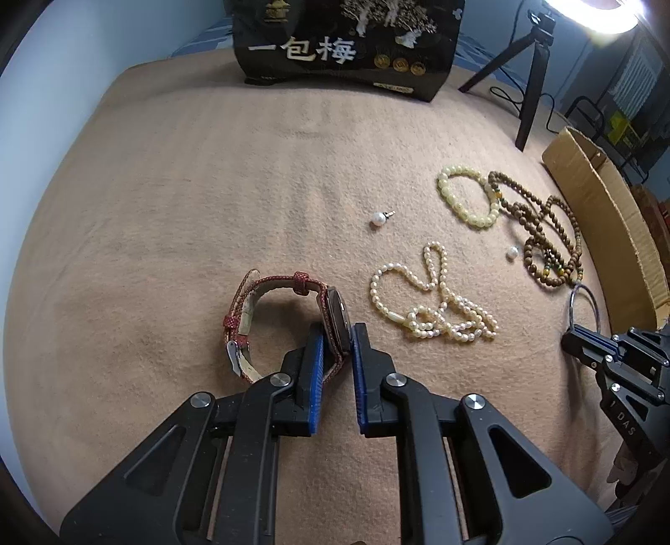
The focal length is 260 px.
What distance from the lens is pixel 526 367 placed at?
0.418 feet

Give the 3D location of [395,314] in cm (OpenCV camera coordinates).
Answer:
(3.3, 2.7, 13.5)

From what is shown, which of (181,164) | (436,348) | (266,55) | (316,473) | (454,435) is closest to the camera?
(454,435)

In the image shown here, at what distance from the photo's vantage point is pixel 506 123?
10.53 inches

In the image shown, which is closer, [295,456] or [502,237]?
[295,456]

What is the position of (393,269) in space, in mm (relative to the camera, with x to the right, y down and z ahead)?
(34, 3, 148)

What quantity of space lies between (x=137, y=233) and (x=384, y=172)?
0.185 metres

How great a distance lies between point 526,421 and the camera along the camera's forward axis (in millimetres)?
112

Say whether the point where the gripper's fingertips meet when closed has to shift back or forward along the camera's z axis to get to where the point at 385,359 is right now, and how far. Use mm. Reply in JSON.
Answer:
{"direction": "back", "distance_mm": 40}

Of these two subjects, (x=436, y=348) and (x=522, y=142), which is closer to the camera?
(x=436, y=348)

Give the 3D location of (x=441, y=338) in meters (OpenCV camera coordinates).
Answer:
(0.060, 0.042, 0.133)

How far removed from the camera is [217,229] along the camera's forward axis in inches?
5.81

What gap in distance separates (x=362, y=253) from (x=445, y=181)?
9.5cm

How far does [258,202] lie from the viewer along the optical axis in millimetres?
159

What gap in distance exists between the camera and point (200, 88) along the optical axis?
0.222 m

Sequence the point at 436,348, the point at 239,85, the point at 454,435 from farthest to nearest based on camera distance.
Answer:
the point at 239,85 → the point at 436,348 → the point at 454,435

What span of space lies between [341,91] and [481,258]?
0.217 metres

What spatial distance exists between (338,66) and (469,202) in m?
0.191

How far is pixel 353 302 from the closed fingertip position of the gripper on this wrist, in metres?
0.019

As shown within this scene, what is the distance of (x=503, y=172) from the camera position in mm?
207

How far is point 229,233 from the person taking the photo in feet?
0.483

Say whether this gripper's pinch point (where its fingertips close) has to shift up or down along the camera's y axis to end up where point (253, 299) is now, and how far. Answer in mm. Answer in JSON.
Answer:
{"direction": "up", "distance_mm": 18}

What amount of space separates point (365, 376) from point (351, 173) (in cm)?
14.2

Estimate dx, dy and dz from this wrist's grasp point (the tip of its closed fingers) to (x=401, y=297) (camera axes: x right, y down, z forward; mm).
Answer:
(37, -16, 11)

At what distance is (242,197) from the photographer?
0.159m

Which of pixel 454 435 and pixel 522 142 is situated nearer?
pixel 454 435

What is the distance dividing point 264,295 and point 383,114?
20.2 centimetres
